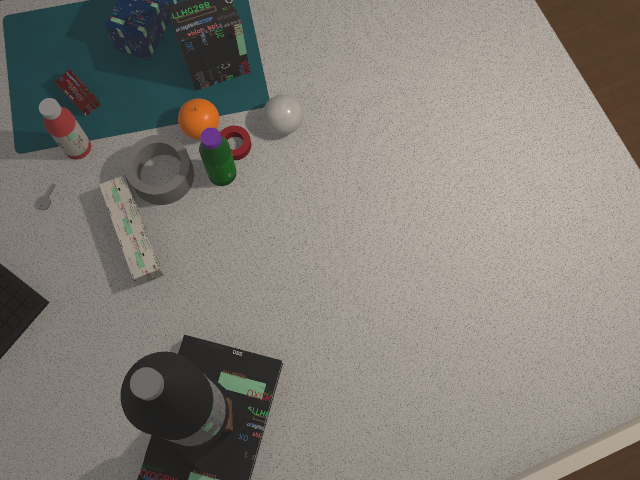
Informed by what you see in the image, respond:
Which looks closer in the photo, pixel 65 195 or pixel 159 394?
pixel 159 394

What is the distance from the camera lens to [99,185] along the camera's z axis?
124.3 cm

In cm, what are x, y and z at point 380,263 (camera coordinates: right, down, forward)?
(9.7, 3.8, 123.9)

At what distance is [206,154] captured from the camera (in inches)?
46.49

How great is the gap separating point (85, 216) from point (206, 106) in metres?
0.27

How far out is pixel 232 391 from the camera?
1.15m

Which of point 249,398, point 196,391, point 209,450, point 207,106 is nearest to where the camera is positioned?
point 196,391

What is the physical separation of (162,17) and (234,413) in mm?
700

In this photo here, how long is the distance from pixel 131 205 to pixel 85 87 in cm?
24.0

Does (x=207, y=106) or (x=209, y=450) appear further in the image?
(x=207, y=106)

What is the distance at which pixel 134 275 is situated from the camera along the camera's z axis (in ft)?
3.92

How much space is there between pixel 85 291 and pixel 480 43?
31.31 inches

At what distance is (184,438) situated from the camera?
0.88 metres

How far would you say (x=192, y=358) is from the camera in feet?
3.83

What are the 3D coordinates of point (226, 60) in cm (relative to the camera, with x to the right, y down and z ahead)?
(-15.6, -29.9, 128.5)

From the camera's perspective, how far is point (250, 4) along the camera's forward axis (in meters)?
1.39

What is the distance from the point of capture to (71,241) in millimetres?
1255

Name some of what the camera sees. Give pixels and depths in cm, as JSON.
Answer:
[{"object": "box", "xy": [131, 230], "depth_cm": 121.8}]
